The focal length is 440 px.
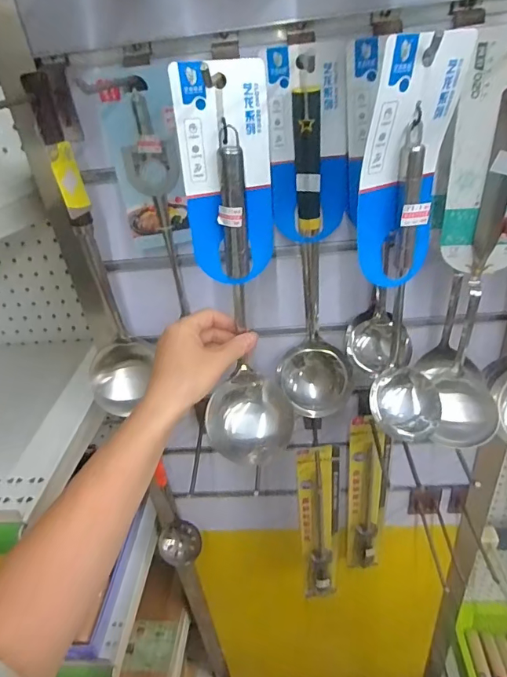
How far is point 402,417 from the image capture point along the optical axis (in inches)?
15.60

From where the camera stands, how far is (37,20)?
1.246 feet

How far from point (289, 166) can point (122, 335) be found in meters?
0.275

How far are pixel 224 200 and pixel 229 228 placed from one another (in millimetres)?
25

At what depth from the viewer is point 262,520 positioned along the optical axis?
0.734 meters

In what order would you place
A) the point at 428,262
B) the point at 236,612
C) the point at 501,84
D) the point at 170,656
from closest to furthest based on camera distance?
the point at 501,84
the point at 428,262
the point at 170,656
the point at 236,612

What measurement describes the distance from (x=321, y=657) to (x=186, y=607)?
1.270 ft

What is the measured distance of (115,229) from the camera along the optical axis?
18.98 inches

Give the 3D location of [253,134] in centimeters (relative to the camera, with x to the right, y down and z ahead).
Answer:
(0.0, -16.5, 35.3)

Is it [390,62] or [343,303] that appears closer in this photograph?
[390,62]

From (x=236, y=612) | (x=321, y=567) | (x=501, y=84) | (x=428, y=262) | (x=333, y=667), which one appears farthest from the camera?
(x=236, y=612)

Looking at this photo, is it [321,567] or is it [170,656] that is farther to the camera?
[170,656]

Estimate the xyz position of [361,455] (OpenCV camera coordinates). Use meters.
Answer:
(0.151, 0.163, 0.612)

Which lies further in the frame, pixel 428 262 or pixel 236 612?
pixel 236 612

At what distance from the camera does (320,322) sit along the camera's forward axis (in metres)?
0.522

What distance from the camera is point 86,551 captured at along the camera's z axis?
0.338 m

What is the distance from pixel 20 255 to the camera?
0.659 metres

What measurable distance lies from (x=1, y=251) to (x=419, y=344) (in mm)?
610

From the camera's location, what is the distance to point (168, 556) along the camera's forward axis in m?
0.711

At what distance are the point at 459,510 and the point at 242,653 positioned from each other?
0.813 metres

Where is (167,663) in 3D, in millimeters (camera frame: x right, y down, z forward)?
(-173, 652, 877)

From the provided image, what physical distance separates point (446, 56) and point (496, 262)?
0.599 ft

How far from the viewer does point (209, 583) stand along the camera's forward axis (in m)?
1.211
